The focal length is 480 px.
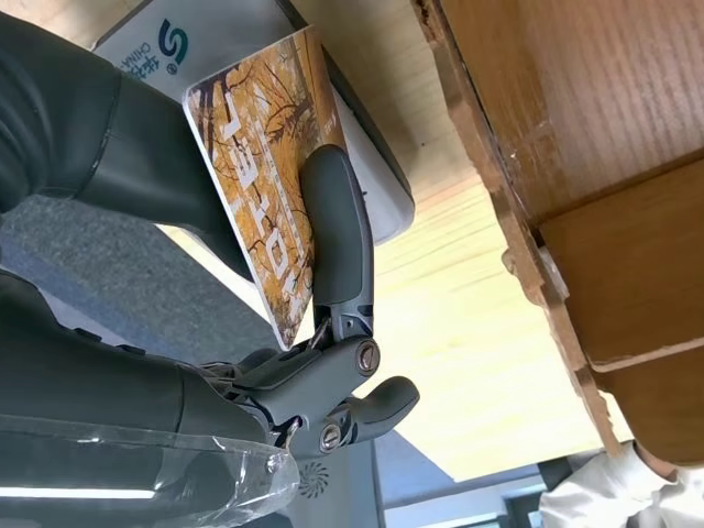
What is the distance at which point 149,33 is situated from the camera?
0.150 metres

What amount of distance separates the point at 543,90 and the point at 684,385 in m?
0.091

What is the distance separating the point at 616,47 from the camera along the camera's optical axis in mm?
131

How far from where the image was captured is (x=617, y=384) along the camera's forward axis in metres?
0.140

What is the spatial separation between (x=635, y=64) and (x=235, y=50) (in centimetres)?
11.9

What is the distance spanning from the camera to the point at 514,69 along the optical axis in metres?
0.137

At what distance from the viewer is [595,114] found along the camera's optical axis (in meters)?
0.140

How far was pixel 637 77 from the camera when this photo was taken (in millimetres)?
134

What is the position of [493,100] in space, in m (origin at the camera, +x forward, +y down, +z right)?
(0.141, -0.048, 0.041)

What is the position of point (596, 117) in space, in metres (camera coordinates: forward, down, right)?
(0.140, -0.043, 0.071)

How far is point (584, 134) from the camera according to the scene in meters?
0.143

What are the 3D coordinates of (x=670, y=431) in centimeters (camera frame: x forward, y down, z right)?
(12.8, 4.5, 8.4)

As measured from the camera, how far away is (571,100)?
0.139m

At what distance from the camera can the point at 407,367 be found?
1.143 feet
